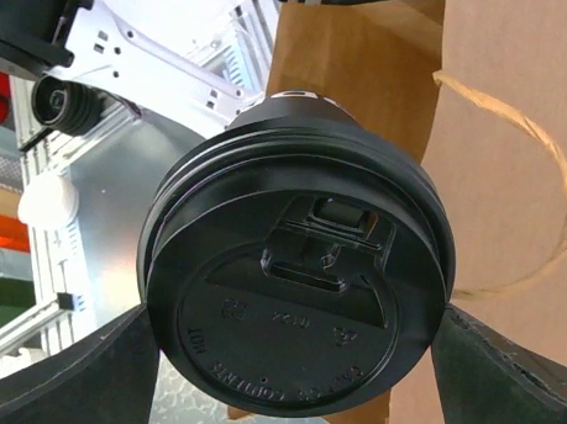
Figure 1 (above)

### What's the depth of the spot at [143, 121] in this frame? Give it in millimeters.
Along the camera's viewing axis, the spot at [143, 121] is 853 millimetres out.

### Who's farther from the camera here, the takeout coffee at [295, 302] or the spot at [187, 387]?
Out of the takeout coffee at [295, 302] and the spot at [187, 387], the one further from the camera is the spot at [187, 387].

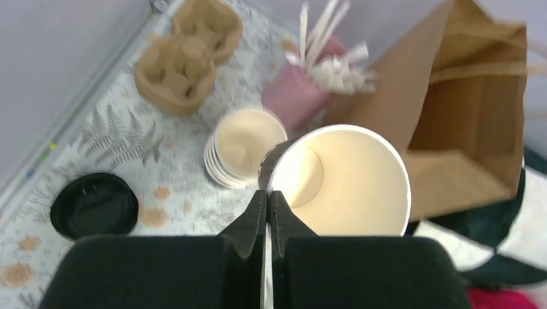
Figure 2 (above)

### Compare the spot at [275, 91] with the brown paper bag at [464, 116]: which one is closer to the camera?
Measured from the camera, the closer of the spot at [275, 91] and the brown paper bag at [464, 116] is the brown paper bag at [464, 116].

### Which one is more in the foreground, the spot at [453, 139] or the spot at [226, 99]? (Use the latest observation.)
For the spot at [453, 139] versus the spot at [226, 99], closer to the camera is the spot at [453, 139].

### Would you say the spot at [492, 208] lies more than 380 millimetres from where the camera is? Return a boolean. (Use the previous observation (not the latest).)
false

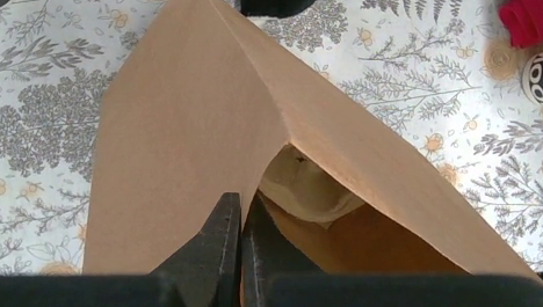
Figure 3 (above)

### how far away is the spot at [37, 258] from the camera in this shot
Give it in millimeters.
Seen from the camera, the spot at [37, 258] lies at a depth of 465 millimetres.

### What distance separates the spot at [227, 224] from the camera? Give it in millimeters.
The spot at [227, 224] appears at a camera distance of 113 millimetres.

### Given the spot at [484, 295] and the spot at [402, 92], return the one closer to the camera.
Of the spot at [484, 295] and the spot at [402, 92], the lower depth value goes to the spot at [484, 295].

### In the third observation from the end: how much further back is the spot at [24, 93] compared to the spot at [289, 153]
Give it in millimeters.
The additional distance from the camera to the spot at [24, 93], beyond the spot at [289, 153], is 903 millimetres.

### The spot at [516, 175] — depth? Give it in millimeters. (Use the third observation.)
From where the picture was taken, the spot at [516, 175] is about 548 millimetres away.

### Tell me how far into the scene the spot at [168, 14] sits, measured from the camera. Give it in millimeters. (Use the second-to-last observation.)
The distance between the lens and the spot at [168, 14] is 526 millimetres.

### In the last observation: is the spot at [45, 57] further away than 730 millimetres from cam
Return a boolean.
false

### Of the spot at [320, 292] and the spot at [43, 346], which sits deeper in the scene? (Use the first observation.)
Between the spot at [320, 292] and the spot at [43, 346], the one lying at greater depth is the spot at [43, 346].

